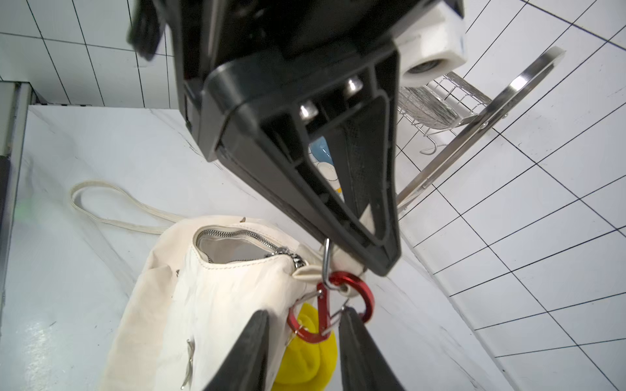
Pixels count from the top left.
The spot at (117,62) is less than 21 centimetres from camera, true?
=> No
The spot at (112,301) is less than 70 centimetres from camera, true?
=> Yes
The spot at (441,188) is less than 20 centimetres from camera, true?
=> No
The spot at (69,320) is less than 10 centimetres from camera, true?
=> No
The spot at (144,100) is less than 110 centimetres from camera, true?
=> Yes
